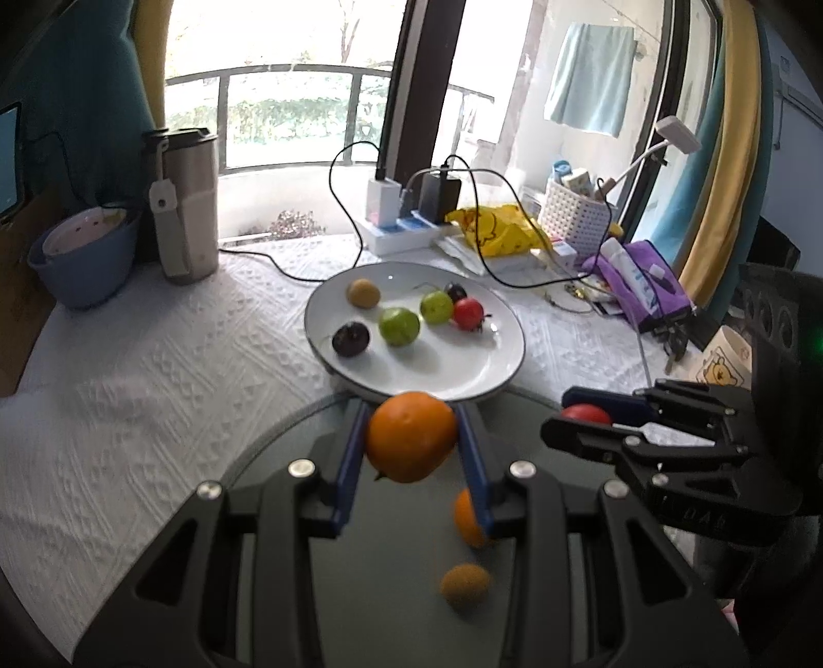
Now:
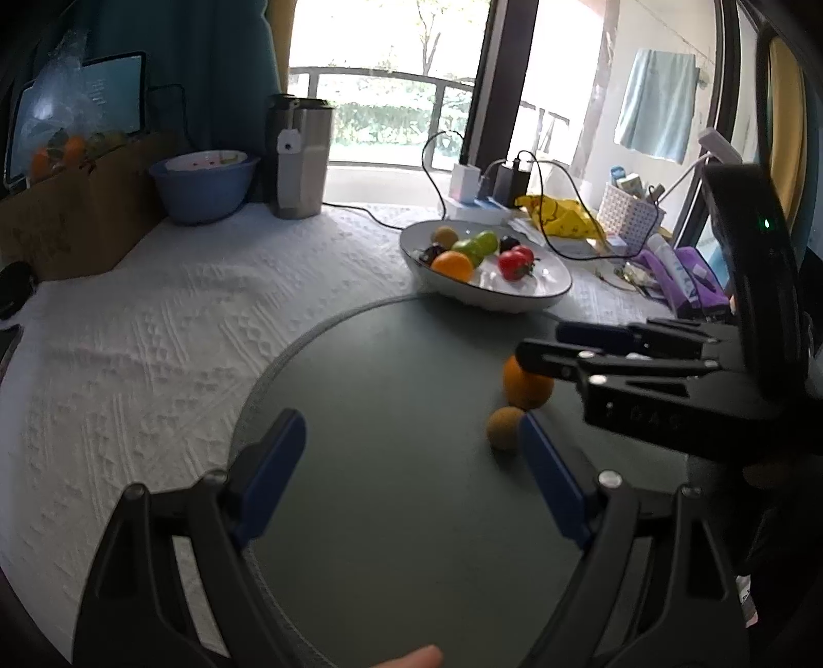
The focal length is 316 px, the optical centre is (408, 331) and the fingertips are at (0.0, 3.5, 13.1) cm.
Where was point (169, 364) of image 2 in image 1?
[97, 538]
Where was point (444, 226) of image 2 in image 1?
[361, 278]
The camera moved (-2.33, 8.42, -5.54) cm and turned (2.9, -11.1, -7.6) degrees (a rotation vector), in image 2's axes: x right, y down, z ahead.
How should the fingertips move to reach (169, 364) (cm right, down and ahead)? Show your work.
Match in image 1: (97, 538)
Lens distortion: too large to triangulate
Depth by eye ≈ 16.9 cm
Right of the camera ≈ -16.4 cm
Down from the camera ≈ 2.3 cm
Offset = (right, down, depth) − fingertips = (-16.4, 2.3, 16.9) − (0.0, 3.5, 13.1) = (-16.4, -1.2, 3.8) cm
Would closing now pinch that exact spot? no
